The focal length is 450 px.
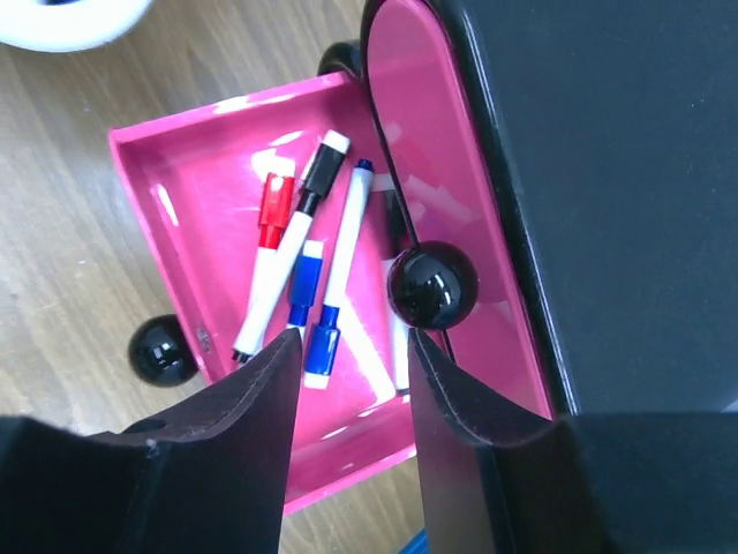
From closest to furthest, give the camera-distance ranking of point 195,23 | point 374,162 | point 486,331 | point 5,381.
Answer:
point 486,331, point 374,162, point 5,381, point 195,23

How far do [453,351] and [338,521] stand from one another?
197 millimetres

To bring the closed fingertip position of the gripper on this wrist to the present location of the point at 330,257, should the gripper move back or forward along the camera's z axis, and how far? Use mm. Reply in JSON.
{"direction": "forward", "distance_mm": 69}

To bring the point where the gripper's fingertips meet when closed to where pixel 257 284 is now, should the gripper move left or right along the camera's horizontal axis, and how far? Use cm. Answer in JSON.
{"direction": "left", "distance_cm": 4.4}

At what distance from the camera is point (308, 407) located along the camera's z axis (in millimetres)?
223

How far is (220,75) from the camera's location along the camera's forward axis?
0.27 m

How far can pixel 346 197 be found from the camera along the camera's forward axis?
21.7 centimetres

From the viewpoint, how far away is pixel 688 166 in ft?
0.48

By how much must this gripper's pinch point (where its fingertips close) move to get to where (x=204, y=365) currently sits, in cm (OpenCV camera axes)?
(-5.8, 1.3, 2.3)

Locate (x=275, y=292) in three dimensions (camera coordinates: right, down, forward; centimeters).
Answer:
(-4.2, 0.6, 19.7)

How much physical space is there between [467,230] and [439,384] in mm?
62

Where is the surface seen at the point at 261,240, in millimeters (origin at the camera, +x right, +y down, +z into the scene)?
(-50, -17, 203)

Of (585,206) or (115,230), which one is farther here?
(115,230)

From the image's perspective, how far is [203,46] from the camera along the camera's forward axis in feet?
0.85

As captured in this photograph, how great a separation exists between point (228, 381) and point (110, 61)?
230 millimetres

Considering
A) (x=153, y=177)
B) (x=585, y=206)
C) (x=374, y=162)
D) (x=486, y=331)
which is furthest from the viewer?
(x=374, y=162)

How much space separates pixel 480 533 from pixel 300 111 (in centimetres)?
17.3

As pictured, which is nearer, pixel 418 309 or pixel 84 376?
pixel 418 309

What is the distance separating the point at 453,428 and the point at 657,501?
0.04 metres

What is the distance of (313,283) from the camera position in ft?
0.68

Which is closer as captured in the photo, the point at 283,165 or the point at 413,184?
the point at 413,184

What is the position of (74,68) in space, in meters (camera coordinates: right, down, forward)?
(-0.158, -0.112, 0.237)

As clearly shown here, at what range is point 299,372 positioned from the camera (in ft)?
0.45

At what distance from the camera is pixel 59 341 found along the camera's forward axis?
0.795 ft

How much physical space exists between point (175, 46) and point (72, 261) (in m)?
0.13

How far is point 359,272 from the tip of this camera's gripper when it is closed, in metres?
0.08

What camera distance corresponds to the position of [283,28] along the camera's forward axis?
10.87 inches
